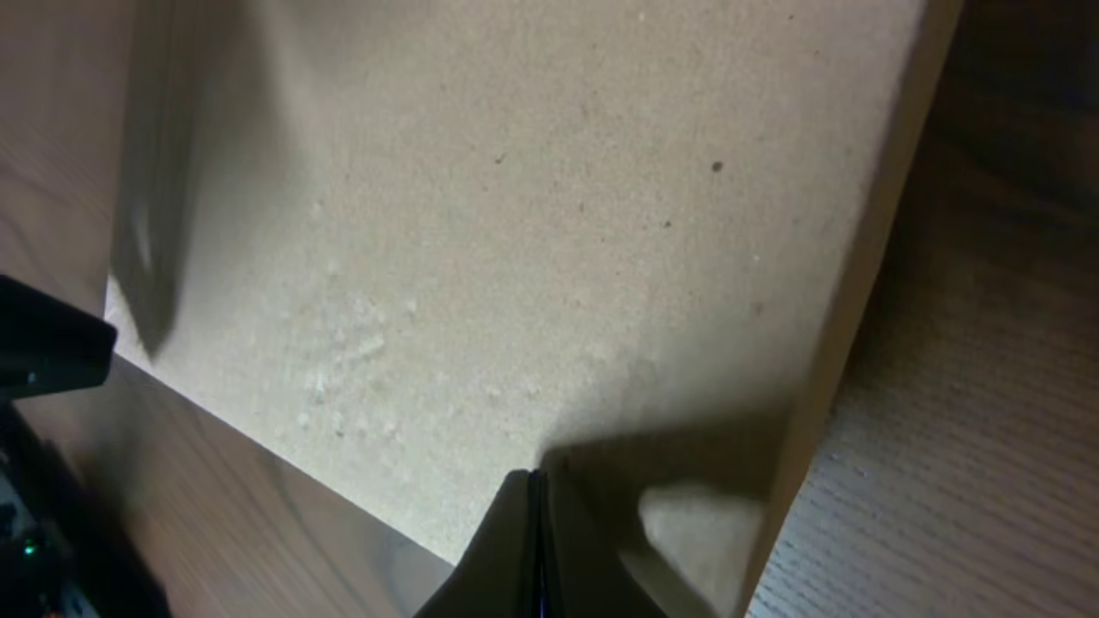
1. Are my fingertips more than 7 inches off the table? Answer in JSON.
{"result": false}
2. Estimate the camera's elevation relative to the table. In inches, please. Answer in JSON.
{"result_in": 7.1}
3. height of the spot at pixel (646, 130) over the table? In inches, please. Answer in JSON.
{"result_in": 3.6}
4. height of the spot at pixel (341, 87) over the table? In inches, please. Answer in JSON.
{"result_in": 3.8}
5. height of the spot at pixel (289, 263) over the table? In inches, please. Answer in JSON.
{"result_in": 3.9}
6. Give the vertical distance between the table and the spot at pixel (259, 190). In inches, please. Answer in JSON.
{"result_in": 3.9}
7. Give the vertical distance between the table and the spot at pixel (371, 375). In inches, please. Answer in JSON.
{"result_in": 3.9}
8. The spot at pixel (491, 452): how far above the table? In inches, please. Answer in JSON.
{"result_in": 3.8}
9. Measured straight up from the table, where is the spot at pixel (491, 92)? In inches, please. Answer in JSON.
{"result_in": 3.7}
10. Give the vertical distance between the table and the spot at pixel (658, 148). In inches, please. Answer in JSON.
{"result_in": 3.6}
